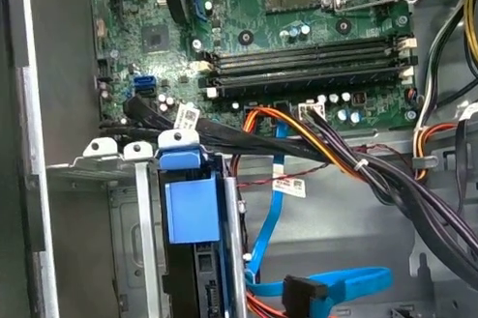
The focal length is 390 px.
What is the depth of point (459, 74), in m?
0.29
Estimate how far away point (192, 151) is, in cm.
16.4
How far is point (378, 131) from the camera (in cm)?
29.9
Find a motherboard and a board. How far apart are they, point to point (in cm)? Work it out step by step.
Motherboard: at (225, 36), depth: about 30.2 cm
Board: at (125, 40), depth: about 30.7 cm
Offset in the image plane: about 8.0 cm
Depth offset = 30.7 - 30.2 = 0.5 cm
Distance = sqrt(offset in the image plane^2 + depth offset^2) = sqrt(8.0^2 + 0.5^2) = 8.0 cm
